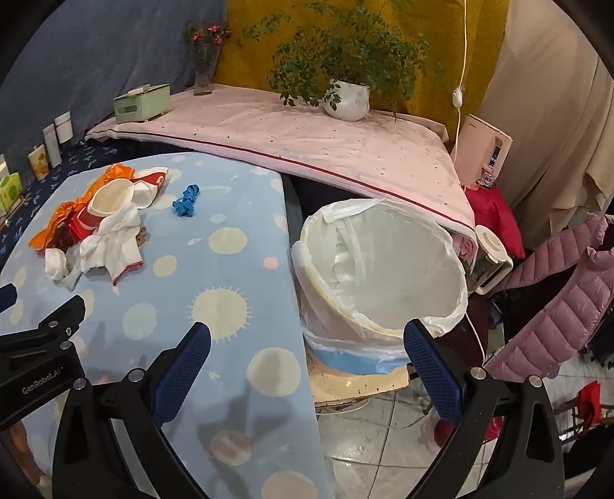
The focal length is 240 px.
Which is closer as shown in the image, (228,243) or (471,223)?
(228,243)

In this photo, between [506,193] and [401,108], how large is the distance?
0.627 metres

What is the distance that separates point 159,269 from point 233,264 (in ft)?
0.320

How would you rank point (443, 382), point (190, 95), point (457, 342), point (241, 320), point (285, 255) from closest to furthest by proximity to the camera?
point (443, 382), point (241, 320), point (285, 255), point (457, 342), point (190, 95)

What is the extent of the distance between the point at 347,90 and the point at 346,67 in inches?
5.44

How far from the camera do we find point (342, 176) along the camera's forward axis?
0.413 m

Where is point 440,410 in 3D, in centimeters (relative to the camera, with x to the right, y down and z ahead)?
(4.9, 5.6, 6.4)

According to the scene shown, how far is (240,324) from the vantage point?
22.8 cm

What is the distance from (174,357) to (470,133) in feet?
2.804

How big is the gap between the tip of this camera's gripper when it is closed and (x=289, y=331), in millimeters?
112

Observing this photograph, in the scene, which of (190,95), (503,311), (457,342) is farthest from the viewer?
(190,95)

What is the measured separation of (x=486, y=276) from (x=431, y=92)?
0.704 metres

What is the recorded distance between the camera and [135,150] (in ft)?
2.105

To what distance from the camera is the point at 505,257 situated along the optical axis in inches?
19.86

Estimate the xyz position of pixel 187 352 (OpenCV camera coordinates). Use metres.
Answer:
(-0.049, 0.038, 0.082)

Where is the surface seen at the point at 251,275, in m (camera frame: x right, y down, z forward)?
(-0.066, 0.020, 0.271)

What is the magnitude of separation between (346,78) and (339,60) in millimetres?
73

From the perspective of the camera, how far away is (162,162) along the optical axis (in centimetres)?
43.6

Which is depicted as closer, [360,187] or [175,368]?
[175,368]

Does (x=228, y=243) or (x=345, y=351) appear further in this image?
(x=228, y=243)

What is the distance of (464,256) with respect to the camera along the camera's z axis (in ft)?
1.376

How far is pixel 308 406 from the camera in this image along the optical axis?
18.4cm

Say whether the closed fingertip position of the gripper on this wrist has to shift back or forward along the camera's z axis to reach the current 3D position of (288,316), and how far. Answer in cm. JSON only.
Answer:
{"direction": "forward", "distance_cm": 11.5}

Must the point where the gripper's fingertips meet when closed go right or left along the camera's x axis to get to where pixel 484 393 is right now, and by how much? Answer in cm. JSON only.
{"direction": "right", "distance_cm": 5.4}

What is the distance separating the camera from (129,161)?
443mm

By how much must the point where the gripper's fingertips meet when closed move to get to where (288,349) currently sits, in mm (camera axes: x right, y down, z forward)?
(-20, 52, 90)

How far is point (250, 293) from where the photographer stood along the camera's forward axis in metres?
0.255
